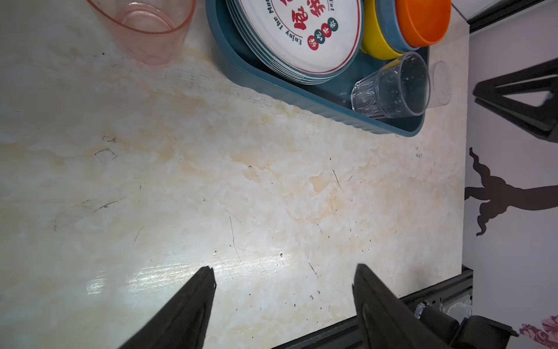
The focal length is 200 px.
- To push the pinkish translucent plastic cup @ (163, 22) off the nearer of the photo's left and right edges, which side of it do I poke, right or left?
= right
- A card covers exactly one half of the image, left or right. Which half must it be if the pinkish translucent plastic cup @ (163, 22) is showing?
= right
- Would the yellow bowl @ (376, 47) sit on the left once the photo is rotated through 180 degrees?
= yes
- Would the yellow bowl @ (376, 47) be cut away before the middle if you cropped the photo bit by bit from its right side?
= yes
